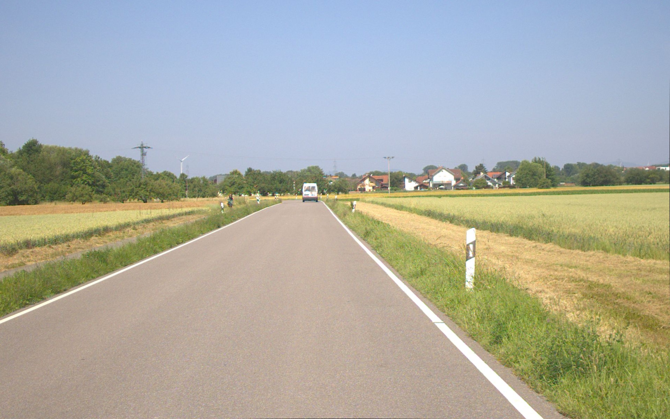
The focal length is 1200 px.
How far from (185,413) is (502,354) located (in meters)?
3.97

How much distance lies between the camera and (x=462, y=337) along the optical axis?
12.7m

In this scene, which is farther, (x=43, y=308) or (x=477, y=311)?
(x=43, y=308)

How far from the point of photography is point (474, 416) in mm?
8167

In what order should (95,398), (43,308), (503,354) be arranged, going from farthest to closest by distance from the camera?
1. (43,308)
2. (503,354)
3. (95,398)

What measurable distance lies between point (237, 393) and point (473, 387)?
1.88 metres

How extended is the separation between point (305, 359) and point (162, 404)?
101 inches

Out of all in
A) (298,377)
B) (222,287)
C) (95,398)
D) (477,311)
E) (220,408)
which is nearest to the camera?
(220,408)

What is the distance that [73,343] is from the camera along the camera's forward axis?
12.7m

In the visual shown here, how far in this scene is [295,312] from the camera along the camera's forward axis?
595 inches

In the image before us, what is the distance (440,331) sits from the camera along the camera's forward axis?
516 inches

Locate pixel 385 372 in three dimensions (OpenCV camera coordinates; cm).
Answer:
(44, 141, 1014)

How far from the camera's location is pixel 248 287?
19292 millimetres

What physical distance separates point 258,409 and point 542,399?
2.13 meters

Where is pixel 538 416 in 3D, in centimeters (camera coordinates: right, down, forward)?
(141, 144, 819)

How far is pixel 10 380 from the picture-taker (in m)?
10.2

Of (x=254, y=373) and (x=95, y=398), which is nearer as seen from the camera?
(x=95, y=398)

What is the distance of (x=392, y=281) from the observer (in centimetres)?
2024

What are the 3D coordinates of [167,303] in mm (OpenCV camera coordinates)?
(-2341, 1386, 16912)

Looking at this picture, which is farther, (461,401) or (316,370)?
(316,370)

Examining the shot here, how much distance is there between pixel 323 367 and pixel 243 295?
727 centimetres

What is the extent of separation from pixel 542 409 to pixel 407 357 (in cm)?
282

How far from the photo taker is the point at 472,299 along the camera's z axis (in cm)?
1526
